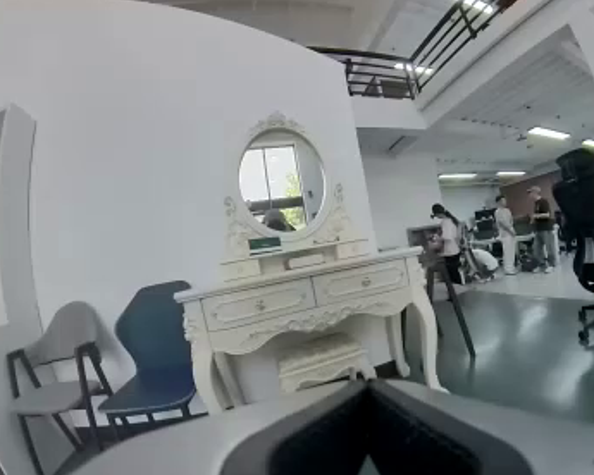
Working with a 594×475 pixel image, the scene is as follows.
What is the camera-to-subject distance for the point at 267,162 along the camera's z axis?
1.25 m

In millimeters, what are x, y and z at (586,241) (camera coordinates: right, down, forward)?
(1407, -10, 786)

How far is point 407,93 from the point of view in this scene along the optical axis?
300.9 cm

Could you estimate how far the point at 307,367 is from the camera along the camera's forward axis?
32.26 inches

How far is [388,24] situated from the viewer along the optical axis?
8.153 ft

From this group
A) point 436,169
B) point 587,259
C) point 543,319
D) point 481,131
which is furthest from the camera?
point 436,169

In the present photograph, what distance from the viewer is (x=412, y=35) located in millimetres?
2595

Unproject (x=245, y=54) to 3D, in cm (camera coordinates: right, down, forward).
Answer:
(-31.1, -96.3, 126.4)

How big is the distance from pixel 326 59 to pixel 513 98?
2567 mm

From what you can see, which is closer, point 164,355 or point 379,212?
point 164,355

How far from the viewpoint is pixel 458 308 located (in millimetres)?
1143

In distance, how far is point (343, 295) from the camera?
870 mm

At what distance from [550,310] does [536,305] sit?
0.790ft

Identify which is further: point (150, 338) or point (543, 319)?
point (543, 319)

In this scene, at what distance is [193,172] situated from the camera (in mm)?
1181

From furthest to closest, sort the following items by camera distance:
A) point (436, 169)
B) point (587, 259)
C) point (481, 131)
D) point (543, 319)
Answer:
point (436, 169) → point (481, 131) → point (543, 319) → point (587, 259)

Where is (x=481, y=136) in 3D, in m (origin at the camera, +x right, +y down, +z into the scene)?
(2.651, -1.591, 3.118)

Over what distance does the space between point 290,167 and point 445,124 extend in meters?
2.73

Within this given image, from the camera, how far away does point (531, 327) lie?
3.983 ft

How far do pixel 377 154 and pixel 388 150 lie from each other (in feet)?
0.61

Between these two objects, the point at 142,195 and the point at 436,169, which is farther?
the point at 436,169

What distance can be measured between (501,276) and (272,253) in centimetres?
410.1

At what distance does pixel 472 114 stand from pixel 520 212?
8.251 feet
